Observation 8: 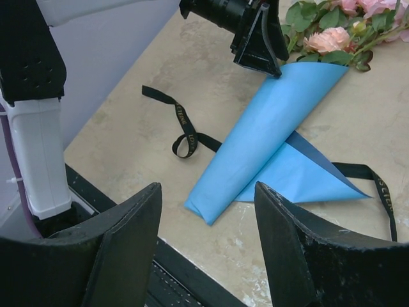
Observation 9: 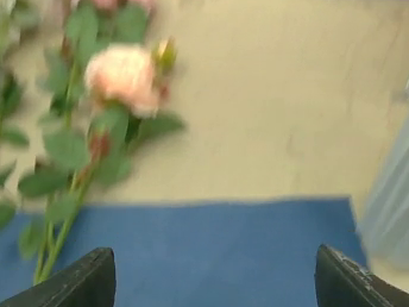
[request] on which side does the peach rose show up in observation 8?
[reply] Right.
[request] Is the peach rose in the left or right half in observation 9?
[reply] Left.
